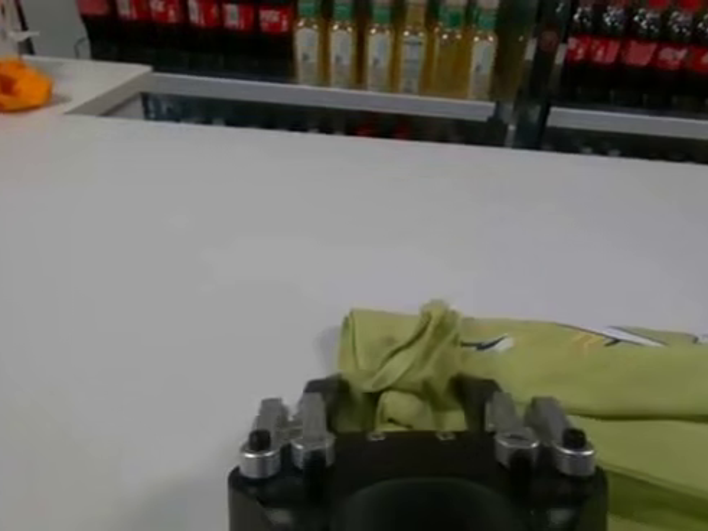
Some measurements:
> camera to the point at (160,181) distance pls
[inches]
About 16.7 in.
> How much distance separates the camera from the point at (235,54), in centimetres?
Maybe 99.2 cm.
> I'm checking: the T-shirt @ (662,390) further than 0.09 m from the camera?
Yep
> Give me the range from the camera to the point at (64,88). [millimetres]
Maybe 643 mm.
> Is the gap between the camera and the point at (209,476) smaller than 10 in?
Yep
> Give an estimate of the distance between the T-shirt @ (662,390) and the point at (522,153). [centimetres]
It's about 37.7 cm.
